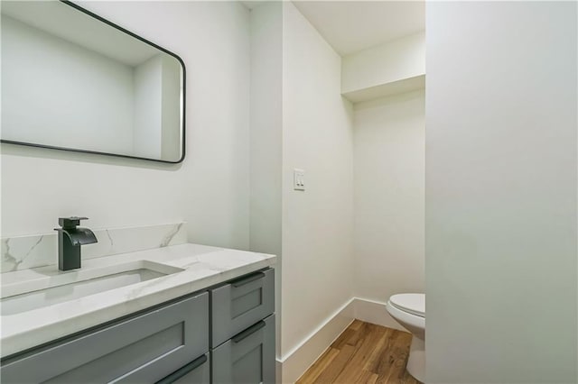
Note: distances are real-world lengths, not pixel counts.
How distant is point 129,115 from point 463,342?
1.77 m

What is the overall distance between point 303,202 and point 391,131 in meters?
1.18

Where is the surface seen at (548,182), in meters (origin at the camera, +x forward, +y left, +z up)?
(1.11, -1.03, 0.04)

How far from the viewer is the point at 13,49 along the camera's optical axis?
0.88 m

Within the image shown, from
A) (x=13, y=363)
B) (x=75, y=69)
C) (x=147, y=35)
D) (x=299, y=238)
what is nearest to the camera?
(x=13, y=363)

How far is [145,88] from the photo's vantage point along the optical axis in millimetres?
1245

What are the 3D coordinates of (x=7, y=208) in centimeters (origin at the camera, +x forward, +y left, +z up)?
(87, 88, -5)

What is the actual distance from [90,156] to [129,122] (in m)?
0.22

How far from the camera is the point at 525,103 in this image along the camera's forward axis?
1.15m

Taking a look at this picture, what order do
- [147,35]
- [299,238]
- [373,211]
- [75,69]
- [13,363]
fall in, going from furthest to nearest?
[373,211], [299,238], [147,35], [75,69], [13,363]

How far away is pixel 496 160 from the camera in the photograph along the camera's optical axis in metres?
1.20

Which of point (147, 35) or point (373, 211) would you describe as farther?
point (373, 211)

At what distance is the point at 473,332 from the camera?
1.24 metres

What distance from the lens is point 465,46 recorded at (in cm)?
127

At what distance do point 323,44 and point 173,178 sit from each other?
62.3 inches

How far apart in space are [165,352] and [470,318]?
1253mm

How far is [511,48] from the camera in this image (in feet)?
3.87

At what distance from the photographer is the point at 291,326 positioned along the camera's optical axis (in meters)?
1.69

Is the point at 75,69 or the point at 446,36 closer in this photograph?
the point at 75,69

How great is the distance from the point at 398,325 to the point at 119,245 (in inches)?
87.7

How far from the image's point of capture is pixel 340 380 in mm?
1721

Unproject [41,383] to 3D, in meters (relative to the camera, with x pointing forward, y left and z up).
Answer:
(0.51, 0.45, -0.35)
